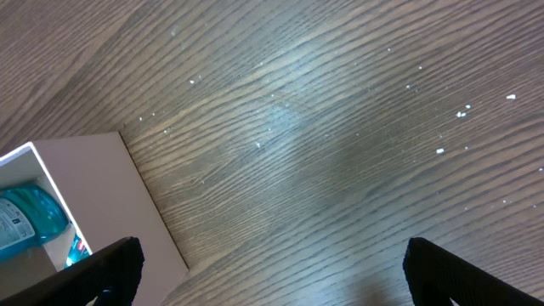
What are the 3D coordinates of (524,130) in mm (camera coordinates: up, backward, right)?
(20, -249, 232)

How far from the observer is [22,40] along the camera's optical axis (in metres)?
0.33

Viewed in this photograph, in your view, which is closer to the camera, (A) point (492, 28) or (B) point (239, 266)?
(A) point (492, 28)

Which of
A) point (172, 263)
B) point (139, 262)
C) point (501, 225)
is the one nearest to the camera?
point (139, 262)

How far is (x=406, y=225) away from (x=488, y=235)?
0.07 m

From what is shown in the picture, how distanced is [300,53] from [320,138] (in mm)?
86

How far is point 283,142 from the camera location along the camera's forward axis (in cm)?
29.0

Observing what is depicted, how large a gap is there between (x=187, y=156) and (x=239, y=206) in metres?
0.08

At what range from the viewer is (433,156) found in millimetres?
266

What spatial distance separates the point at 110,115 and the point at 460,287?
0.35 meters

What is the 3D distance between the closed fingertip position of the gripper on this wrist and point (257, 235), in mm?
225

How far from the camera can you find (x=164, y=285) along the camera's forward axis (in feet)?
0.94

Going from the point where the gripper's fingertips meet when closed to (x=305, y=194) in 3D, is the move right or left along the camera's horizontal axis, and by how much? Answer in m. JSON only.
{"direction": "right", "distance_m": 0.039}

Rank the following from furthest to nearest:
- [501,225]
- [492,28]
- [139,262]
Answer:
[501,225], [492,28], [139,262]

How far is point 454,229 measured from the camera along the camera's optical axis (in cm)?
27.2

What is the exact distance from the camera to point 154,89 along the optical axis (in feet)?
1.01

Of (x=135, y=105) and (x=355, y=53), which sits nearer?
(x=355, y=53)

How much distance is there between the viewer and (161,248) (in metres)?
0.31

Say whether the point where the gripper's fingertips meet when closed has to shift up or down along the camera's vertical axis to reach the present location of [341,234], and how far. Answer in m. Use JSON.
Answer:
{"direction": "down", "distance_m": 0.053}

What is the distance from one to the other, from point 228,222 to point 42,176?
0.822 ft

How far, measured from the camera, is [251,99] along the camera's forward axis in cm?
28.9

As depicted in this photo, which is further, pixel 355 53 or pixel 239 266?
pixel 239 266

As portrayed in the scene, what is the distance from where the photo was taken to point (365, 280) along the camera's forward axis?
0.30 metres

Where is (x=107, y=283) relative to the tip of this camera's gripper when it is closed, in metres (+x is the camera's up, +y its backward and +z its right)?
(-0.003, 0.016, -0.046)

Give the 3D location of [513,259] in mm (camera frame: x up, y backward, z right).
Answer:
(-105, -266, 238)

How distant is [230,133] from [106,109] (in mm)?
154

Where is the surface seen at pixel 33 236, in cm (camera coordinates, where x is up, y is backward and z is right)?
(-9.7, -31.1, -26.9)
